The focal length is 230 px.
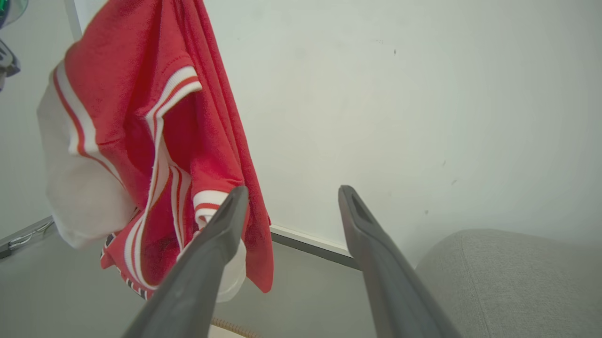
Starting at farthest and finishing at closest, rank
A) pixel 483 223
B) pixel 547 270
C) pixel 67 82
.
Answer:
pixel 483 223
pixel 547 270
pixel 67 82

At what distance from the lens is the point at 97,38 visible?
14.0 centimetres

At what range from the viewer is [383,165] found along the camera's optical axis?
21.30 inches

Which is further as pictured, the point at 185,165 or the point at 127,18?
the point at 185,165

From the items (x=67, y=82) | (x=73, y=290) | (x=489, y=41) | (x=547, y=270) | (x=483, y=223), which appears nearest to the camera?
(x=67, y=82)

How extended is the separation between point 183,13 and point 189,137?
91 mm

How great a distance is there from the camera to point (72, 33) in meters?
0.670

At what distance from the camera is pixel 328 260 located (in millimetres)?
730

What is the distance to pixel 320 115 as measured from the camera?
54.9 cm

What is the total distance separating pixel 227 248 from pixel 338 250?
63.4 centimetres

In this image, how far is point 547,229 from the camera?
1.503 feet

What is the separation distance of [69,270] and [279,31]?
89.9cm

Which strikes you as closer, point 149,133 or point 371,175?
point 149,133

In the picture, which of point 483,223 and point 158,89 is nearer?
point 158,89

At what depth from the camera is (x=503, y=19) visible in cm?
35.7

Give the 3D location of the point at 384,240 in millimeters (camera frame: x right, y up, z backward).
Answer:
(28, -18, -76)

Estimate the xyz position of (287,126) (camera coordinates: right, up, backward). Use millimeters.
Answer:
(-35, 158, -594)

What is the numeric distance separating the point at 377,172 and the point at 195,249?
1.731 ft

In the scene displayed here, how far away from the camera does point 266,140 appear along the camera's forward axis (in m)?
0.633

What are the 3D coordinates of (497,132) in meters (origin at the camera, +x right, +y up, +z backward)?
(0.385, 0.107, -0.428)

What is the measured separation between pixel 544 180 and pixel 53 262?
4.291 feet

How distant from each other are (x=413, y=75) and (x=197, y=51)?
0.425 m

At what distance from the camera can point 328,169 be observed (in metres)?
0.600
